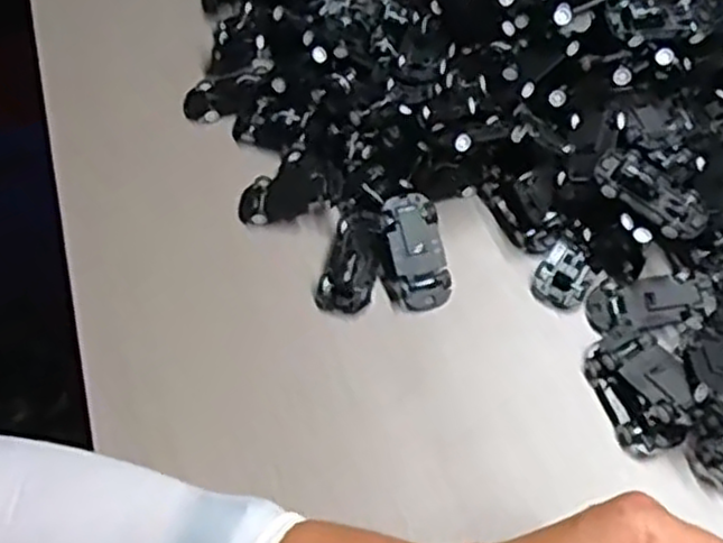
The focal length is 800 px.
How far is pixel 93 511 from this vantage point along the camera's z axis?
1.117ft

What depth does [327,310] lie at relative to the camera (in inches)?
17.83

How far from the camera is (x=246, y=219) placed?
493mm

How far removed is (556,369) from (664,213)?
103 mm

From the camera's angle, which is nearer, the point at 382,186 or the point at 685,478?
the point at 685,478

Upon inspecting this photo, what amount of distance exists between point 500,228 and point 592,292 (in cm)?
6.8

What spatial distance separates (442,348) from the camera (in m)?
0.435

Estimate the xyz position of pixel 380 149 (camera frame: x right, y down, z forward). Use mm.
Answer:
(13, -75, 491)

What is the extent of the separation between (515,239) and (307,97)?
0.160 meters

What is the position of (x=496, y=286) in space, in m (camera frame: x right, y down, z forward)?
(0.077, 0.008, 0.447)

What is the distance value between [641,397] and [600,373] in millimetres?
26

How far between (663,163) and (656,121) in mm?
29

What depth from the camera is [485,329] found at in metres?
0.438

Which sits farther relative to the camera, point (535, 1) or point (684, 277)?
point (535, 1)

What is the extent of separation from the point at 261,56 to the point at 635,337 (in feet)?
1.020

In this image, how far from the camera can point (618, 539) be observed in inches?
11.37

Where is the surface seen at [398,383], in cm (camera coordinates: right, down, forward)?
(2.1, 6.0, 43.5)

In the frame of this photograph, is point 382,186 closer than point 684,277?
No

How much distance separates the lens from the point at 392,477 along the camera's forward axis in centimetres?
42.8

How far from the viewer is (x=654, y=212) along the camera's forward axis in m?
0.424

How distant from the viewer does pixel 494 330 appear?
0.436 meters
